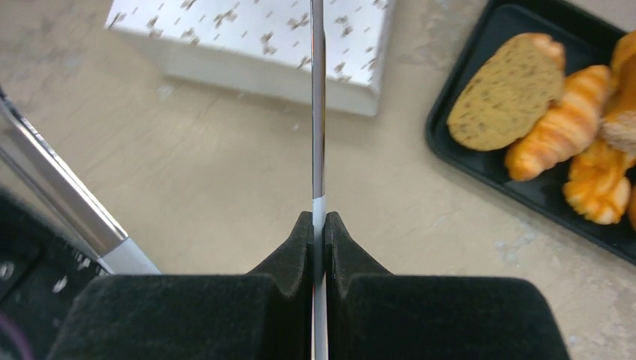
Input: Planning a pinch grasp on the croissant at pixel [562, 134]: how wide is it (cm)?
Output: 5 cm
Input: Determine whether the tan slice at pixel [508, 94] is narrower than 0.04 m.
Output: No
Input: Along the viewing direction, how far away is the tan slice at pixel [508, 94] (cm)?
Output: 32 cm
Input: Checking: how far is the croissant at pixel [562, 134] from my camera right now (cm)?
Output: 31 cm
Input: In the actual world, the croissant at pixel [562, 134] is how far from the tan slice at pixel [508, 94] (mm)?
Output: 64 mm
